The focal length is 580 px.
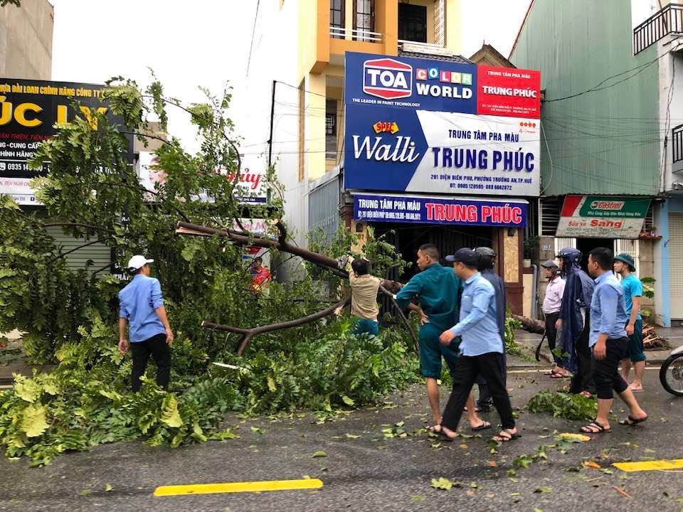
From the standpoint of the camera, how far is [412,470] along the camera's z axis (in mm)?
4219

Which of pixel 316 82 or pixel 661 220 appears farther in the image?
pixel 316 82

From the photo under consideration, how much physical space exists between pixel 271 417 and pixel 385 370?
5.08 feet

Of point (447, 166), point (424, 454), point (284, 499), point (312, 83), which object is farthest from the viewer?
point (312, 83)

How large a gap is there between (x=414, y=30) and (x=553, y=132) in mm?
6200

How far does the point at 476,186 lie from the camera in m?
15.0

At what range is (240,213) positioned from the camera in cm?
813

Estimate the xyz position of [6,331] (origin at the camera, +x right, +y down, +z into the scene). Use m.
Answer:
(-4.28, 0.97, 7.36)

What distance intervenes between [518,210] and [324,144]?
21.8 feet

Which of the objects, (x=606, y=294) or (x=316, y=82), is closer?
(x=606, y=294)

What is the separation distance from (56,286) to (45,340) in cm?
84

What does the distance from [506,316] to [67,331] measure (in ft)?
23.3

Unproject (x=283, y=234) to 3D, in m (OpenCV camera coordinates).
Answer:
(-0.80, -0.30, 7.94)

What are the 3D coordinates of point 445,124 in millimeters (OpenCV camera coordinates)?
(2696, -3414, 14914)

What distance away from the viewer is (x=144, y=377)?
17.5ft

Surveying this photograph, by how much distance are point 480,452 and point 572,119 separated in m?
15.6

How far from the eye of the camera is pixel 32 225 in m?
7.43

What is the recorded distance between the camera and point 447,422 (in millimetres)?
4926

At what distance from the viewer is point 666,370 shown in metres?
6.87

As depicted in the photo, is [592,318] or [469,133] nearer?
[592,318]

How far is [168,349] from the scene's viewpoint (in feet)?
19.9

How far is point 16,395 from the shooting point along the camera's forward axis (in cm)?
524

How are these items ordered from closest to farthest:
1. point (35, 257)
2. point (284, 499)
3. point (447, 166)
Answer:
point (284, 499)
point (35, 257)
point (447, 166)
